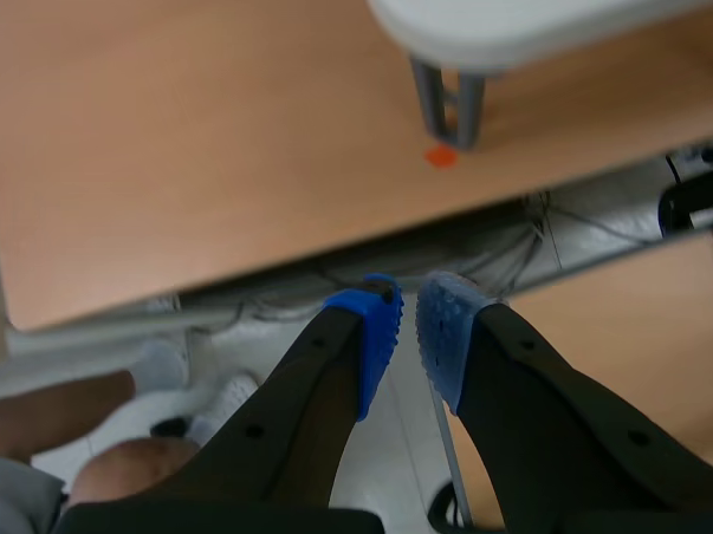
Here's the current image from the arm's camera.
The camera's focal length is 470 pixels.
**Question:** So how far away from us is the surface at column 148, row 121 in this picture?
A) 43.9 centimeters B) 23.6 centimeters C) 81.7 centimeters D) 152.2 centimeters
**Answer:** A

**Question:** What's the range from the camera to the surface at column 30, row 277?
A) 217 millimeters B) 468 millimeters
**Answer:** B

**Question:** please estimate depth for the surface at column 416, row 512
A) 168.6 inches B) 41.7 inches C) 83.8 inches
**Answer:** B

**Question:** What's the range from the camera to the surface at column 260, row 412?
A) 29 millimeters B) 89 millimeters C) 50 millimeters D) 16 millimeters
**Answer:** B

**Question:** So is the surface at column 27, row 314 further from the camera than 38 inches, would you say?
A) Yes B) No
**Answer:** B

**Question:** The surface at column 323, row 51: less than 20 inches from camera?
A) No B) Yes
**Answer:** B

